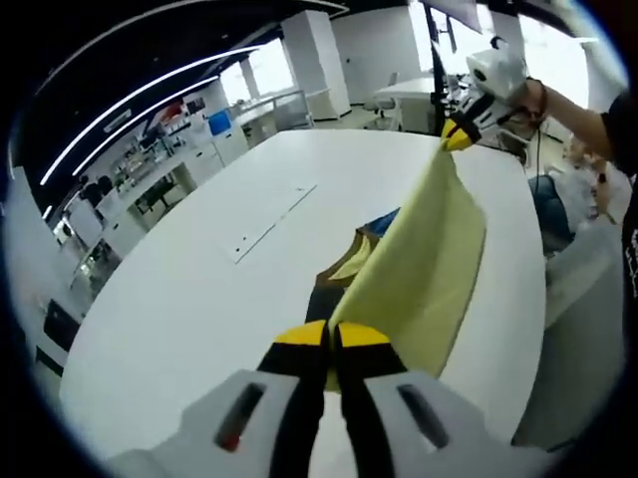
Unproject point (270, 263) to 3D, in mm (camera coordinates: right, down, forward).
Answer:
(-112, 57, 395)

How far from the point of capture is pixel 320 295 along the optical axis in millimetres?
317

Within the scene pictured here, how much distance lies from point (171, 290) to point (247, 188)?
406mm

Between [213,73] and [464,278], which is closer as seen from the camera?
[464,278]

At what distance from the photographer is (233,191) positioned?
669 millimetres

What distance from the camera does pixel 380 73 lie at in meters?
3.680

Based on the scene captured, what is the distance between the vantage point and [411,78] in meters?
3.418

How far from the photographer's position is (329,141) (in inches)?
31.52

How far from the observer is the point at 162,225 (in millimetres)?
662

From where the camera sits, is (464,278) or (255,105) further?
(255,105)

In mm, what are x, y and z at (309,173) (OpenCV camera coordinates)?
(-58, -185, 624)

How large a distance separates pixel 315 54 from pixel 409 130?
2618 millimetres

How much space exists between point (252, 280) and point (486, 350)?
1.334 ft

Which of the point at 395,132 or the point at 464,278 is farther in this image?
the point at 395,132

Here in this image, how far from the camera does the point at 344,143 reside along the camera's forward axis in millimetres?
753

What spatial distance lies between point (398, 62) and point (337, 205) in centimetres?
490.6

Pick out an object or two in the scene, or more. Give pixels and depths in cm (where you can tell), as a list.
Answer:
- white bench (190, 299): 36.6 cm
- thin pale strip (271, 209): 52.8 cm
- yellow cloth (424, 269)
- garment (334, 289): 31.9 cm

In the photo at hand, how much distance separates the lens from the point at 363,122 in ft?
10.696
